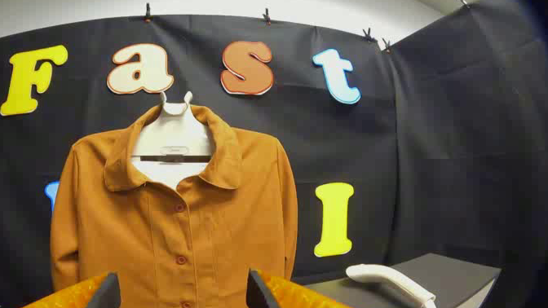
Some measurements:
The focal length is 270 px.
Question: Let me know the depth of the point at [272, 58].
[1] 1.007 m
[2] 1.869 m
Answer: 1

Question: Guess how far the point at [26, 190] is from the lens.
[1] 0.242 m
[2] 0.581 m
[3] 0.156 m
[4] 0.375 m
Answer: 2

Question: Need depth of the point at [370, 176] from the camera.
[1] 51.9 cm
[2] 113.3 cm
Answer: 2

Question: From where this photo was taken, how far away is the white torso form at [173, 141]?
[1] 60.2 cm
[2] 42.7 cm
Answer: 2

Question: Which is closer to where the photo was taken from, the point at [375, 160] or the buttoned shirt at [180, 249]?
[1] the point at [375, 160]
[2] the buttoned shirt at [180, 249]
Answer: 2

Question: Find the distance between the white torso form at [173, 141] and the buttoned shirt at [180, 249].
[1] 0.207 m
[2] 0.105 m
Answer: 1

